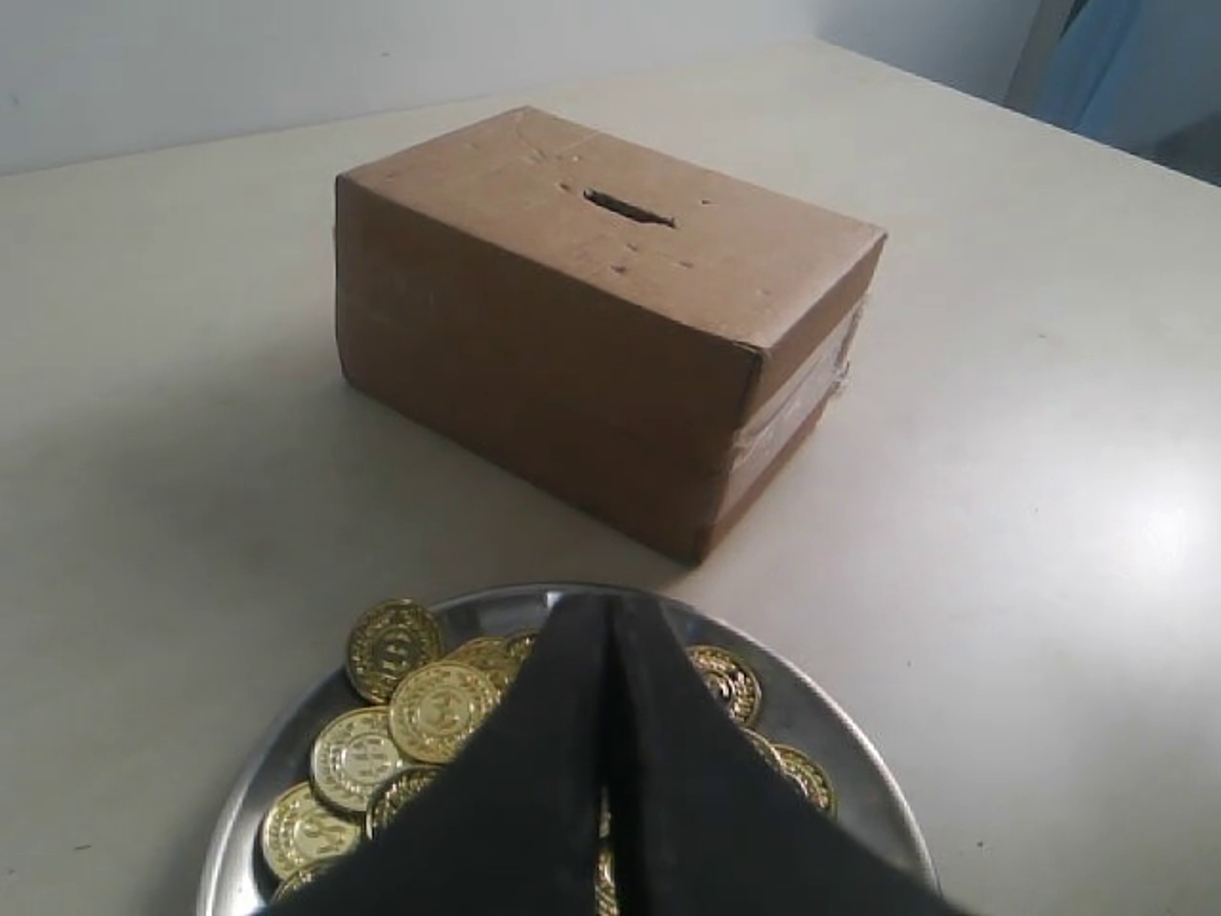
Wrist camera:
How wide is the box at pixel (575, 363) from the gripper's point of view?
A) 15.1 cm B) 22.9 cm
B) 22.9 cm
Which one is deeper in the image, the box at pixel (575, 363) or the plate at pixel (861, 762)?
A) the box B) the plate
A) the box
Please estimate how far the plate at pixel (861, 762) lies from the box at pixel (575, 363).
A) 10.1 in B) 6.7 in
B) 6.7 in
